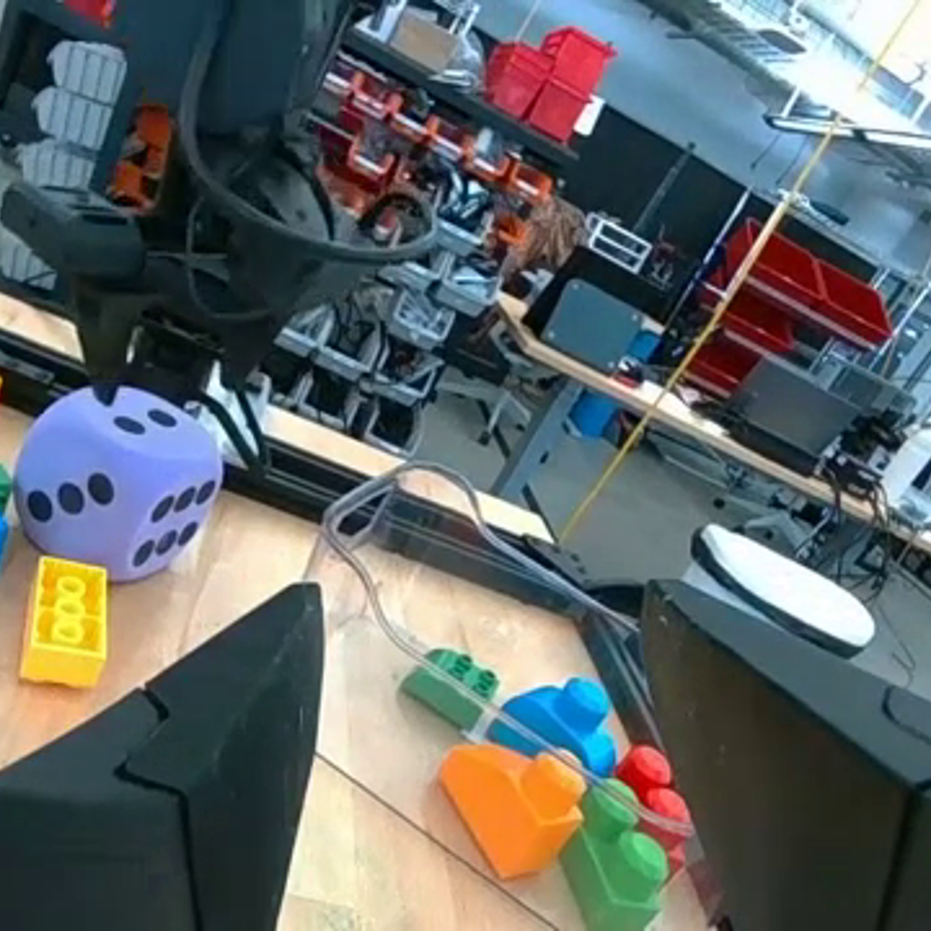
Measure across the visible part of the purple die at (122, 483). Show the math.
True span: about 9.9 cm
Opposite edges: (25, 444), (205, 516)
Apparent span = sqrt((205 - 25)^2 + (516 - 444)^2) = 194 px
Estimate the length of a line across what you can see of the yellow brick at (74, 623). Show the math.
True span: about 3.3 cm
Opposite edges: (27, 617), (103, 628)
Apparent span = sqrt((103 - 27)^2 + (628 - 617)^2) = 77 px
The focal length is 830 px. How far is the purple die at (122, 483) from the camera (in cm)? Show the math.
Distance from the camera = focal length * true span / apparent span = 830 * 9.9 / 194 = 42.4 cm
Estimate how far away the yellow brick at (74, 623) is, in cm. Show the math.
Distance from the camera = focal length * true span / apparent span = 830 * 3.3 / 77 = 35.6 cm
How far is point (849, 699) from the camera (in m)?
0.070
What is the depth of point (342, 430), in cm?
223.7
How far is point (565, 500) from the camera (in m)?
3.577
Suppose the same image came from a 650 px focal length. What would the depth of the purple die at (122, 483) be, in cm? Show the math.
Distance from the camera = focal length * true span / apparent span = 650 * 9.9 / 194 = 33.2 cm
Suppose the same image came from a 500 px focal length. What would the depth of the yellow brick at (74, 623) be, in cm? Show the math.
Distance from the camera = focal length * true span / apparent span = 500 * 3.3 / 77 = 21.4 cm
